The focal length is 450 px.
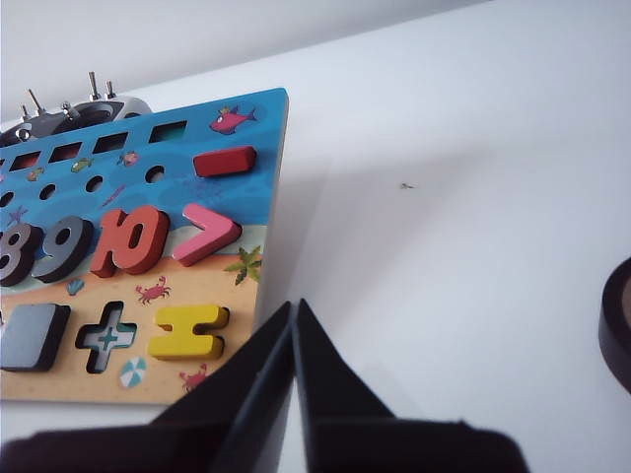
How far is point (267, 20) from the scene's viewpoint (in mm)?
532

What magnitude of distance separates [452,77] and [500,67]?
0.124ft

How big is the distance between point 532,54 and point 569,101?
81mm

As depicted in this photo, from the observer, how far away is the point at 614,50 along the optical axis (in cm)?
34.0

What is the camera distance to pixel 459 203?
26.4 centimetres

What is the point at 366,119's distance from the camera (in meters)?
0.367

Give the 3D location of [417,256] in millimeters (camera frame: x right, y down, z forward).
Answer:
(52, 12, 244)

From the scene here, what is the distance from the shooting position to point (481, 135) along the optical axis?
306 mm

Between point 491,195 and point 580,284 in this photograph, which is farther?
point 491,195

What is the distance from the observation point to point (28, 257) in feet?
0.890

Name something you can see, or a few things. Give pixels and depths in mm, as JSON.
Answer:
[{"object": "cube", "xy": [33, 336], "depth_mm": 234}]

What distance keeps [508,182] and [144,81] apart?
515mm

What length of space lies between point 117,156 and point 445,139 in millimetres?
222

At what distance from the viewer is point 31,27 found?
0.568m

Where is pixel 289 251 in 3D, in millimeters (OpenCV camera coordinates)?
(-20, 10, 274)

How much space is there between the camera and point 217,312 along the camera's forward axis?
20.7cm

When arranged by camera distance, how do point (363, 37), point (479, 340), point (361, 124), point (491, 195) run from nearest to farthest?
point (479, 340) → point (491, 195) → point (361, 124) → point (363, 37)

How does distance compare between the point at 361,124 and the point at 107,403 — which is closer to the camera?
the point at 107,403
